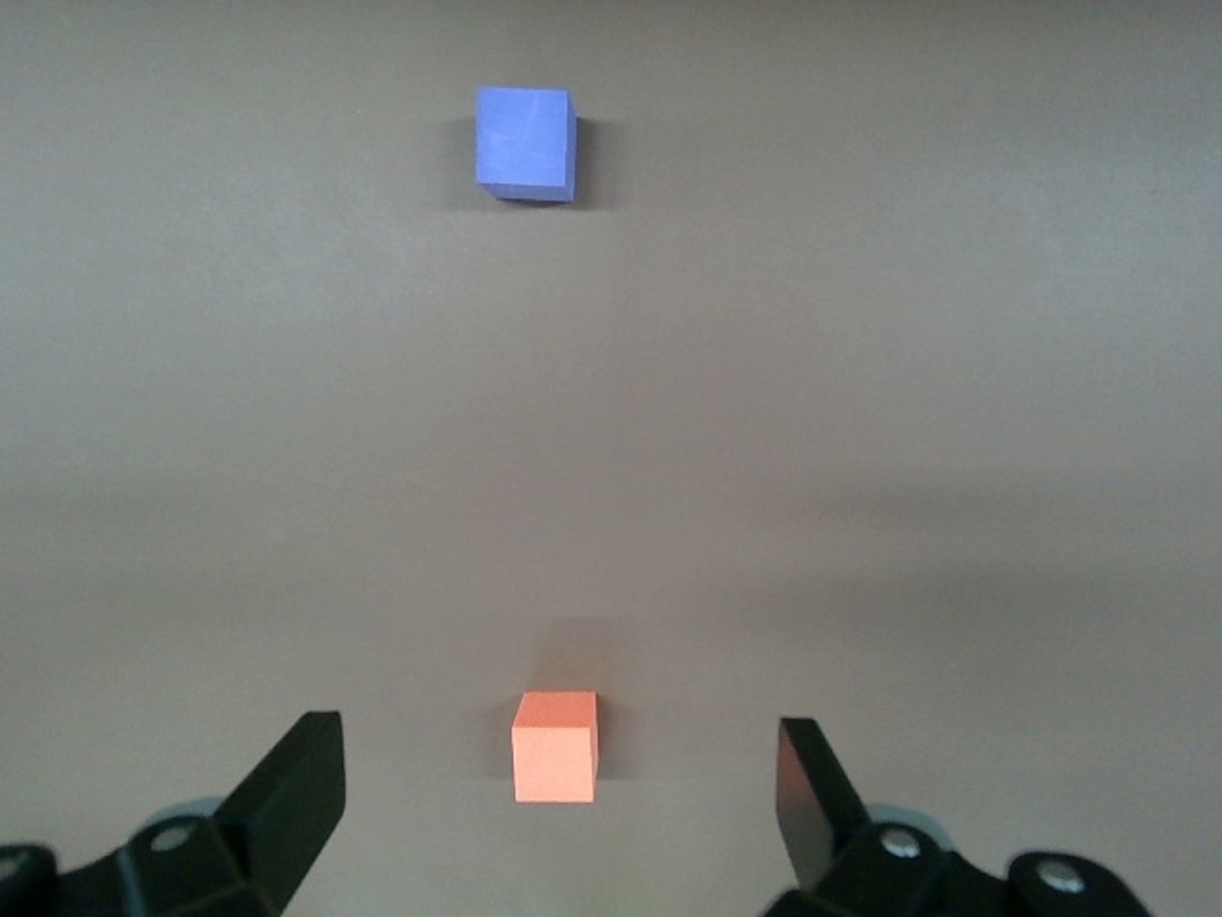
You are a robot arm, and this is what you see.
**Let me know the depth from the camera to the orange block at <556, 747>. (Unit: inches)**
About 22 in

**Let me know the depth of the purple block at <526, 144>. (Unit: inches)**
About 19 in

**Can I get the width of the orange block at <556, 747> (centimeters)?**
About 7 cm

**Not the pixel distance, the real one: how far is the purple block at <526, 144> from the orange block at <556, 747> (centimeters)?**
About 43 cm

